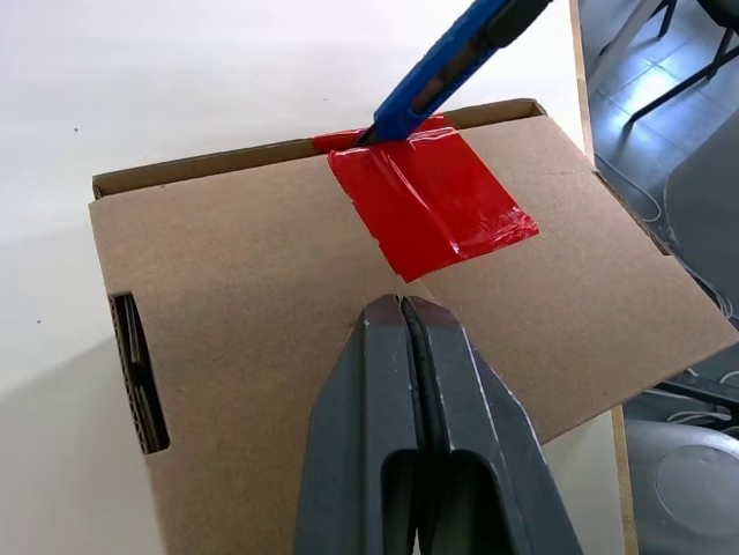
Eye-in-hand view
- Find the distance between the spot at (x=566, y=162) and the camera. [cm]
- 15.3 cm
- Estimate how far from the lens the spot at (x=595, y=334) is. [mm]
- 116 mm
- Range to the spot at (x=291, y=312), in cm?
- 10.6 cm
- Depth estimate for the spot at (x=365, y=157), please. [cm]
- 13.6 cm
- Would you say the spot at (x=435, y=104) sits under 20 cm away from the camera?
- Yes
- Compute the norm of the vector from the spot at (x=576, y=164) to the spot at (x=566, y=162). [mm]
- 4 mm
